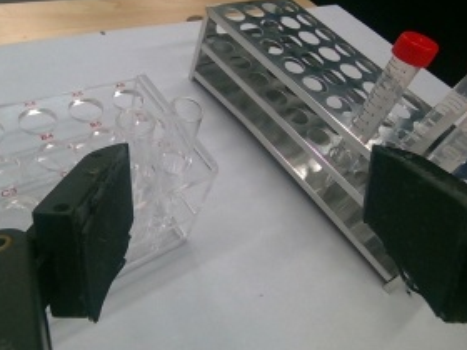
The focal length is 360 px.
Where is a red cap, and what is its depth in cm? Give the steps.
Location: (414, 50)
Opposite edges: (398, 40), (432, 57)
Span in pixels = sqrt((432 - 398)^2 + (57 - 40)^2) = 38 px
Actual span: about 2.0 cm
Depth = focal length * actual span / span in pixels = 360 * 2.0 / 38 = 18.9 cm
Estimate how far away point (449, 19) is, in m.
0.875
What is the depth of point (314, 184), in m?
0.270
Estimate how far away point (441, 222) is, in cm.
7.6
